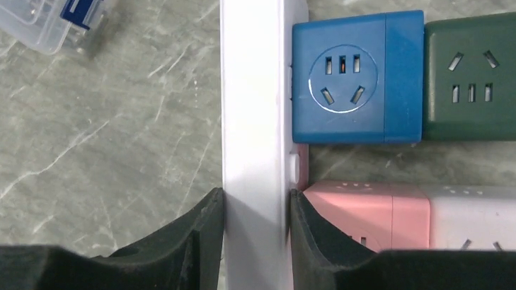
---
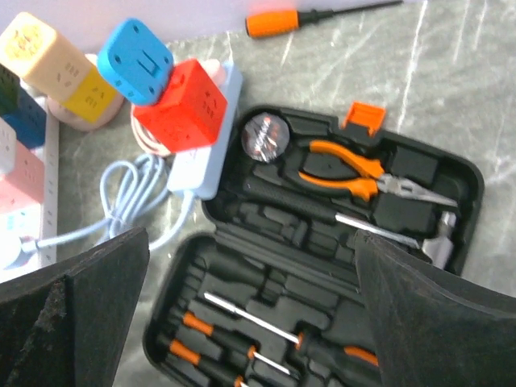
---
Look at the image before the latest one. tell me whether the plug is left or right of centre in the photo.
right
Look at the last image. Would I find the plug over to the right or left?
left
